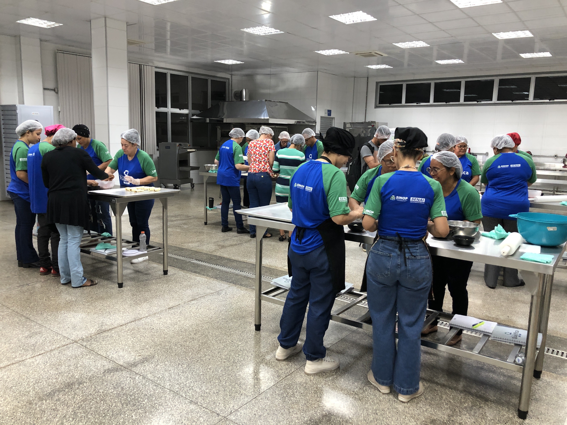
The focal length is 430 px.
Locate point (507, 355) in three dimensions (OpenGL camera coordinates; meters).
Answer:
(1.51, -0.96, -2.91)

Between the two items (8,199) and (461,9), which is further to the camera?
(8,199)

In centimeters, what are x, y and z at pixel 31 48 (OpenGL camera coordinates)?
(-497, 324, -852)

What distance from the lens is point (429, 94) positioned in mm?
11648

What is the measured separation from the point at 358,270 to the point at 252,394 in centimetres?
261

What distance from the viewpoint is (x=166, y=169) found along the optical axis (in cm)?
1090

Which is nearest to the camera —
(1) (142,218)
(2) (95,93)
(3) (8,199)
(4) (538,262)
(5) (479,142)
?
(4) (538,262)

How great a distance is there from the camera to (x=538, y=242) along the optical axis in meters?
2.50

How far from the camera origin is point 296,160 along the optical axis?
5.66 m

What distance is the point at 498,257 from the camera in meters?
2.22

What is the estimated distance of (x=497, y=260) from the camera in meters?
2.22

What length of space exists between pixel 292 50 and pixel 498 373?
25.8ft

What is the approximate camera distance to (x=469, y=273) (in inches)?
114

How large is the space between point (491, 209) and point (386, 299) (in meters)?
2.56

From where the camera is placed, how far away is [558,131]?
10.1 m

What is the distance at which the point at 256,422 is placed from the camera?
2148 millimetres

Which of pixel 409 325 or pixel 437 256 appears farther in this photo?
pixel 437 256

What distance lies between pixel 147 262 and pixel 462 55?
7.68 meters

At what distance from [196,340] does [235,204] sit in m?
3.72

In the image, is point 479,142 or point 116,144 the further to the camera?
point 479,142

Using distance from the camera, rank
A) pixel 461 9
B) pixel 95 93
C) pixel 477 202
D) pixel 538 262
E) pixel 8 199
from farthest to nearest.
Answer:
pixel 8 199 → pixel 95 93 → pixel 461 9 → pixel 477 202 → pixel 538 262

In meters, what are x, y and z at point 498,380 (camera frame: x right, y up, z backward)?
(1.30, -1.02, -2.61)

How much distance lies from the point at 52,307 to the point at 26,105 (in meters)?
6.10
